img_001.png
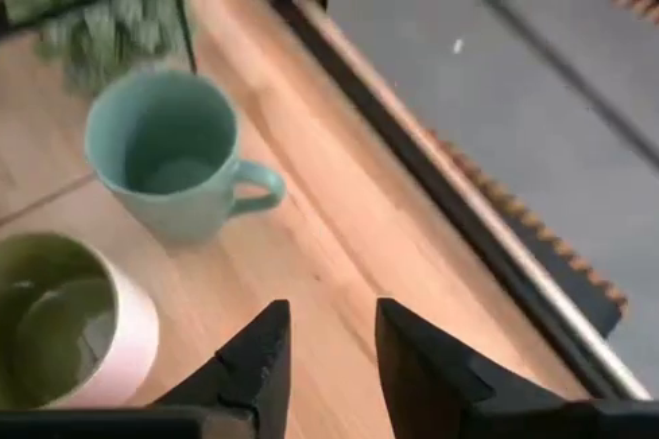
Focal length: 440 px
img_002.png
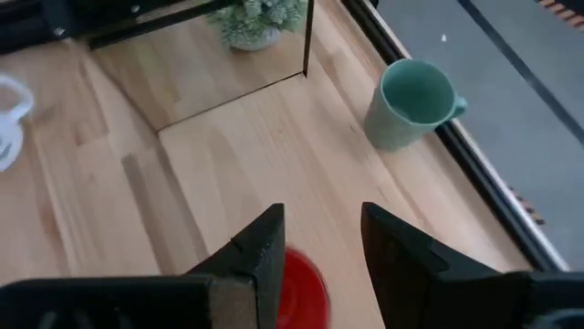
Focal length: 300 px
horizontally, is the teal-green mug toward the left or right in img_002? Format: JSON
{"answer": "right"}
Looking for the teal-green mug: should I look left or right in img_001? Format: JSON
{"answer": "left"}
